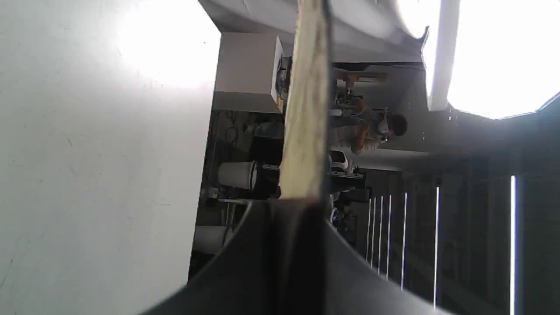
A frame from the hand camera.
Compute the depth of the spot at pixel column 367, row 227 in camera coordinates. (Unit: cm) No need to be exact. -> roughly 573cm
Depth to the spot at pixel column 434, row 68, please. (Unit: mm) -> roughly 227mm
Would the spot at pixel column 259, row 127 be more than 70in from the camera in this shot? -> yes
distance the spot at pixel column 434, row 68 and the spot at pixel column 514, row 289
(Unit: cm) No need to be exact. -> roughly 418cm
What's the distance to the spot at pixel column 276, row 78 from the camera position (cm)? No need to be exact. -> roughly 242cm
